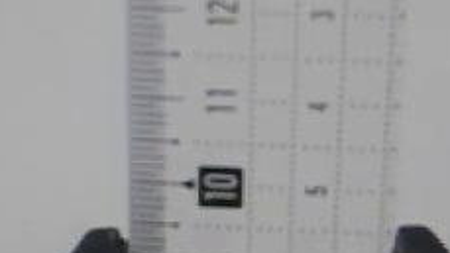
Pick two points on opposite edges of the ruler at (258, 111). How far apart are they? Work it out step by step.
Physical size ≈ 3.2 cm
Endpoints: (130, 108), (397, 115)
Size in the image = √((397 − 130)² + (115 − 108)²) = 267 px
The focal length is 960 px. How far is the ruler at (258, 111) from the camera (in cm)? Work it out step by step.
Distance from the camera = focal length × physical size ÷ size in the image = 960 × 3.2 ÷ 267 = 11.5 cm
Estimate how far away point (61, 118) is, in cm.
49.7
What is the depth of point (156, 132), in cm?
11.5
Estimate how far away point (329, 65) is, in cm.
11.3
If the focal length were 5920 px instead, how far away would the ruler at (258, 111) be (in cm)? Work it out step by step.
Distance from the camera = focal length × physical size ÷ size in the image = 5920 × 3.2 ÷ 267 = 71.0 cm
